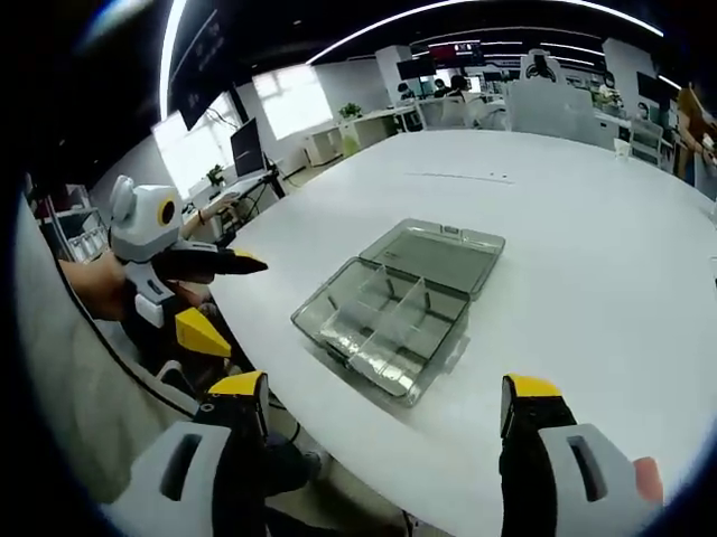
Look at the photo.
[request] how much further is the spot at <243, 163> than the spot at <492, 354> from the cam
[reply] 66.7 cm
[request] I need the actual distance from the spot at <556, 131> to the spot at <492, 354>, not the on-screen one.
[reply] 116.9 cm
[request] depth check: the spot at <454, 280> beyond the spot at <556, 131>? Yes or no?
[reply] no
